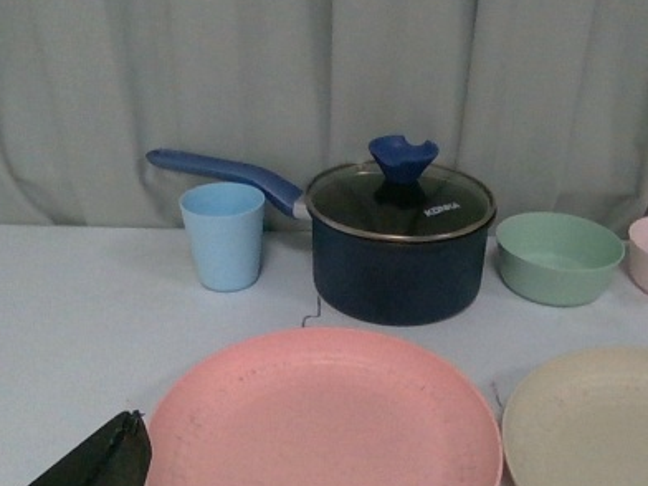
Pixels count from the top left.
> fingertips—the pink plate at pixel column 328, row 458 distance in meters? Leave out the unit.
0.359
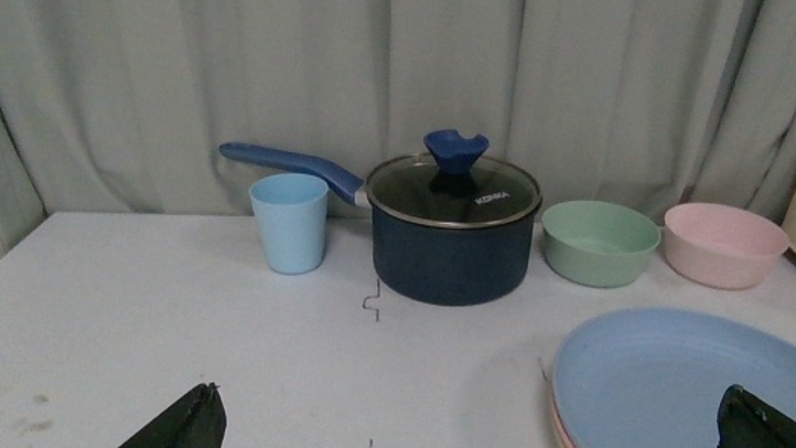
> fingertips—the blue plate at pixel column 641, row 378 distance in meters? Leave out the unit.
0.416
